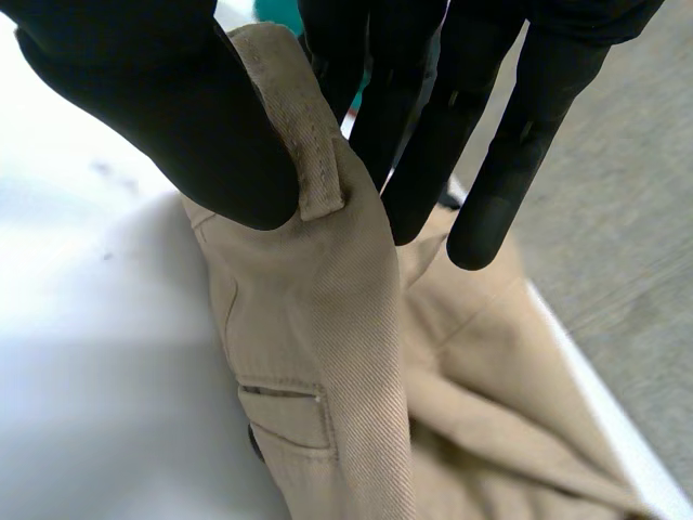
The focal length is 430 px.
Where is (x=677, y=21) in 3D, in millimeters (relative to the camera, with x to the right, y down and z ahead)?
(512, -361, 649)

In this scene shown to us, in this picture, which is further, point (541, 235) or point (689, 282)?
point (541, 235)

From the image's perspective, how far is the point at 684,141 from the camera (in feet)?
2.012

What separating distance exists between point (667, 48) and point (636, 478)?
620 mm

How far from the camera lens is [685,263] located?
58.7 cm

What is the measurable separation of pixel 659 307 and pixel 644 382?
0.109 metres

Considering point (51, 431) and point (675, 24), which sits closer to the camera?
point (51, 431)

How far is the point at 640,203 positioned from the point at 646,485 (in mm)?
390

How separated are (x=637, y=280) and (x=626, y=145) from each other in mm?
213

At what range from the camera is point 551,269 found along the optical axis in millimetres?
707

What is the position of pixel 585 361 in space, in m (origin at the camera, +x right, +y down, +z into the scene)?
(0.365, 0.158, 0.637)

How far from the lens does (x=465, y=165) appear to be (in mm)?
857

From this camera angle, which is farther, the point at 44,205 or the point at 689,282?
the point at 689,282

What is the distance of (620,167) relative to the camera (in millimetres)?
664

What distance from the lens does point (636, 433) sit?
22.64 inches

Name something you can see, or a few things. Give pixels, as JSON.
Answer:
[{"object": "tan hem", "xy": [315, 163]}]

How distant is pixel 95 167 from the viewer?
21.0 centimetres

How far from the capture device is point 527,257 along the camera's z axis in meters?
0.739
